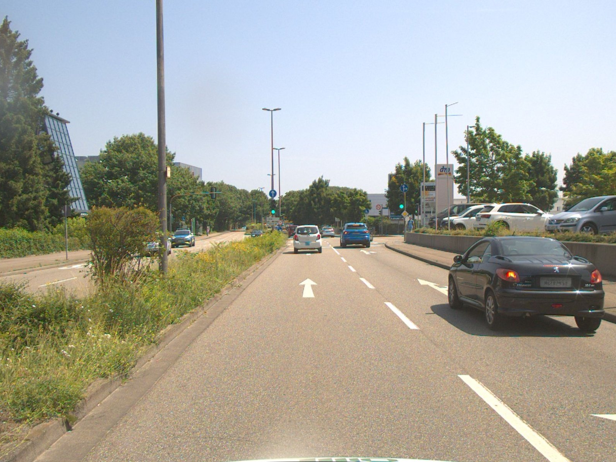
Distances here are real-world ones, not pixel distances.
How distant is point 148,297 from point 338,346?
100 inches

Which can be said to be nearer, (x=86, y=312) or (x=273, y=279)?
(x=86, y=312)

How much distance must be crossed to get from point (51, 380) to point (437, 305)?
28.3 feet

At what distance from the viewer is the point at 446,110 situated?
3493 cm

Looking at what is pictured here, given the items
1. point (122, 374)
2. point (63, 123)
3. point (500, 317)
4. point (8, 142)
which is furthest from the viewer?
point (63, 123)

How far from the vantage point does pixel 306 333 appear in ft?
29.7

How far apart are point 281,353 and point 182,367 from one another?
1361mm

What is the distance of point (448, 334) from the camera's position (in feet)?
29.8

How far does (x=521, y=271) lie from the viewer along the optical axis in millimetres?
8716

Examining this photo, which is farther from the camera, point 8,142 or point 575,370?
point 8,142

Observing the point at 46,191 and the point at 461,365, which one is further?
the point at 46,191

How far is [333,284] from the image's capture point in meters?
16.5

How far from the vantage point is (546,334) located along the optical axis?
29.5ft

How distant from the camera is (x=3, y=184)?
47.9 m

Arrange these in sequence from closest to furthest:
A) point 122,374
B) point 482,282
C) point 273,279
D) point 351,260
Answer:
1. point 122,374
2. point 482,282
3. point 273,279
4. point 351,260

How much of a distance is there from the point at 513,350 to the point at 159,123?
7.58 meters

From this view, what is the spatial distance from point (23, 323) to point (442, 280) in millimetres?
13201

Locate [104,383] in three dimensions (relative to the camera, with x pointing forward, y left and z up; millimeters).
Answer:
(5051, 1642, -1177)

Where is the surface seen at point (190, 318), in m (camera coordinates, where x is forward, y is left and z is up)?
(9.76, 1.84, -1.31)

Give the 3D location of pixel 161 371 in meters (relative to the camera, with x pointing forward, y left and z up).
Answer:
(6.68, 1.56, -1.43)

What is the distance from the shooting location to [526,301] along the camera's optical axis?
851 cm

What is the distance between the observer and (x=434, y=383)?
6218 mm

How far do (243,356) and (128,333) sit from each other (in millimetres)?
1340
